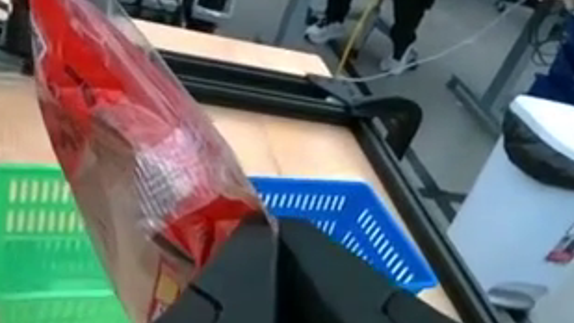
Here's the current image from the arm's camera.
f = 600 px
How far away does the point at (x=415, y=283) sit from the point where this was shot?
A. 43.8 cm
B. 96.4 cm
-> A.
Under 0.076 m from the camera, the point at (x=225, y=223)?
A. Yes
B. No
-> B.
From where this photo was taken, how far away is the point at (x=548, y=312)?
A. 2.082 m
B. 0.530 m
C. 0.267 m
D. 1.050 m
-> A.
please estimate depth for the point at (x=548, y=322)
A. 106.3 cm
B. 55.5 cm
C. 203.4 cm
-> C.
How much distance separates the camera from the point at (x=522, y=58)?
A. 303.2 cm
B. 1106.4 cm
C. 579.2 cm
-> A.
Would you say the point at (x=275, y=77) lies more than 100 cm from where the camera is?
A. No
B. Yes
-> A.
